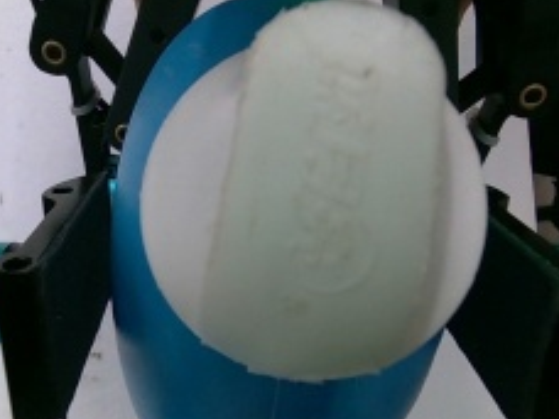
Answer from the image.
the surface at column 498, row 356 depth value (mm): 89
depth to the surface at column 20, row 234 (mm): 269
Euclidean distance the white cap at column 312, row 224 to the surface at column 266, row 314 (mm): 12
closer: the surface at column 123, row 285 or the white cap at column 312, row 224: white cap at column 312, row 224
